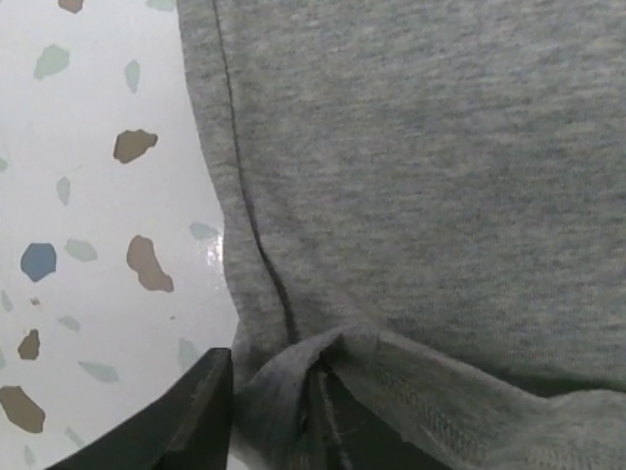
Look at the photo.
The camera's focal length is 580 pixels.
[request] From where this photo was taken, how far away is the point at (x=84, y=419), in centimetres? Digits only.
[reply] 19.2
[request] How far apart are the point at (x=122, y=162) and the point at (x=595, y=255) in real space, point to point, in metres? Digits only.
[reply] 0.129
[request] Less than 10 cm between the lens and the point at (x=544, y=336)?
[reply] no
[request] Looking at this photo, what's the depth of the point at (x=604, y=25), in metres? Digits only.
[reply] 0.126
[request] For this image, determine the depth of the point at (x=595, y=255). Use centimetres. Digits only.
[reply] 13.2
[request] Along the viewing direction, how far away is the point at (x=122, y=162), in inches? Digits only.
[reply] 6.7
